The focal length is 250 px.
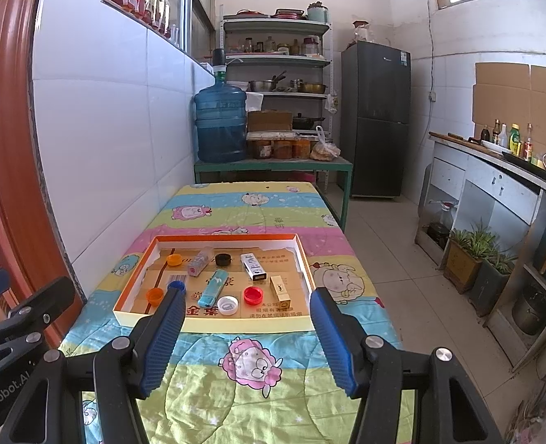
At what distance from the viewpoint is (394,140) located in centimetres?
207.3

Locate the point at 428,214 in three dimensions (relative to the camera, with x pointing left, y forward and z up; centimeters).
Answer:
(-105.5, 147.1, 5.5)

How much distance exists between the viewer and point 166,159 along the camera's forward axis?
0.796 metres

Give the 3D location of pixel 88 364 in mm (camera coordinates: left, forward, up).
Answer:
(63, 60, -50)

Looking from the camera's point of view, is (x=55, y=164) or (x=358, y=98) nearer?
(x=55, y=164)

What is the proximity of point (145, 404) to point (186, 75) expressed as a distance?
1.193m

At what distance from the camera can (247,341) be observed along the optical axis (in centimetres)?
31.1

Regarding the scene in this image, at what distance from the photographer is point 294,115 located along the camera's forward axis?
2331 mm

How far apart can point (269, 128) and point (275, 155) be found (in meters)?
0.159

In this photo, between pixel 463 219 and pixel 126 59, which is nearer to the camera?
pixel 126 59

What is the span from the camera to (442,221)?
4.543ft

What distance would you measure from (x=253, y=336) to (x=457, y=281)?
1328mm

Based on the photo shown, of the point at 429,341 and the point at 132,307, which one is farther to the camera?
the point at 429,341

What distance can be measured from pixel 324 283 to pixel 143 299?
0.315m

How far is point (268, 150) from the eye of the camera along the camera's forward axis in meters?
1.274

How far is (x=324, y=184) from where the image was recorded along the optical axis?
2459 millimetres

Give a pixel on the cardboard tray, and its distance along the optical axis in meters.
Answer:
(210,323), 0.309 meters

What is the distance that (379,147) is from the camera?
6.894ft
